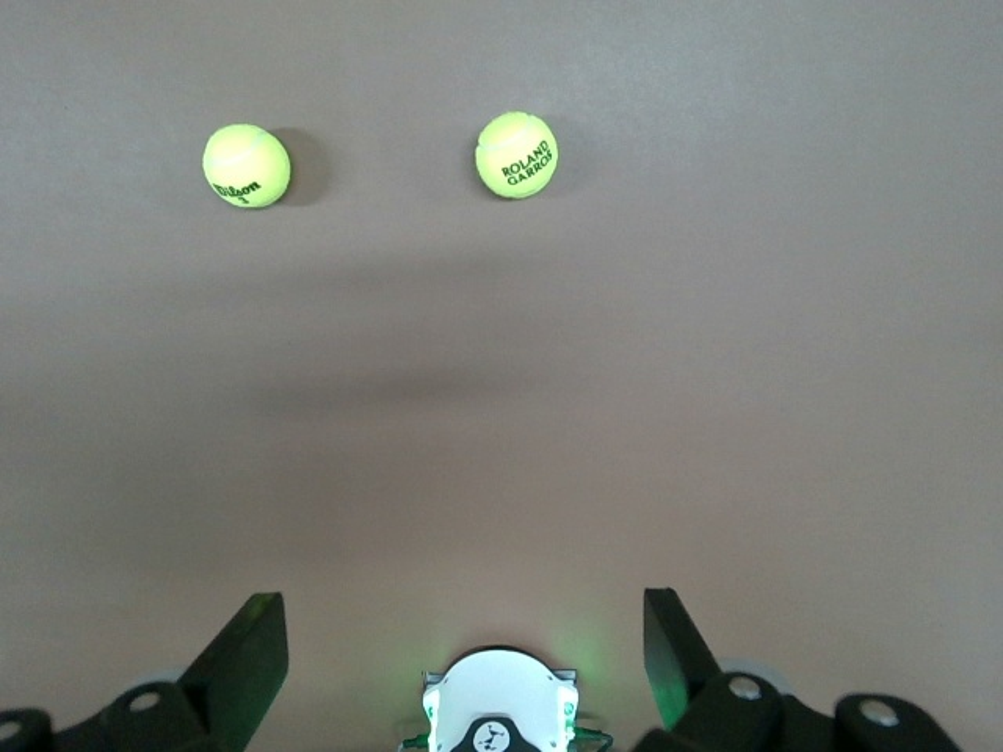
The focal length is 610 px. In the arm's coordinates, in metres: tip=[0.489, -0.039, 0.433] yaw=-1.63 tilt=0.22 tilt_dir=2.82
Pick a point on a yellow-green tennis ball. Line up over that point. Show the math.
Yellow-green tennis ball: at (245, 163)
Going straight down, the gripper lands at: (514, 293)
Error right in the picture ≈ -0.214 m
Error up in the picture ≈ 0.120 m
Picture right, in the arm's axes = (cos(yaw), sin(yaw)) = (cos(-1.63), sin(-1.63)) = (-0.059, -0.998)
Picture up, in the arm's axes = (-sin(yaw), cos(yaw)) = (0.998, -0.059)
Move = error right * picture right + error up * picture up = -0.214 * (-0.059, -0.998) + 0.120 * (0.998, -0.059) = (0.132, 0.206) m
Target = tip + move = (0.489, -0.039) + (0.132, 0.206) = (0.621, 0.167) m
Length of the move = sqrt(0.132^2 + 0.206^2) = 0.245 m
Already lined up (within 0.02 m)? 0.245 >= 0.02, so no
